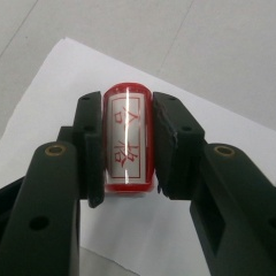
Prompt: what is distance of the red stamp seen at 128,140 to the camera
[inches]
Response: 4in.

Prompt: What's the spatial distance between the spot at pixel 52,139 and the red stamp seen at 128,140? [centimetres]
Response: 5cm.

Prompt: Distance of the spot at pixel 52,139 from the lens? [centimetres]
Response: 13cm.

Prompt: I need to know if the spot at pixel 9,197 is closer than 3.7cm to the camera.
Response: Nope.

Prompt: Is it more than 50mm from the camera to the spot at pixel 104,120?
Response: Yep.

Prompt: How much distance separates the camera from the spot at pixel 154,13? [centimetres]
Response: 16cm.

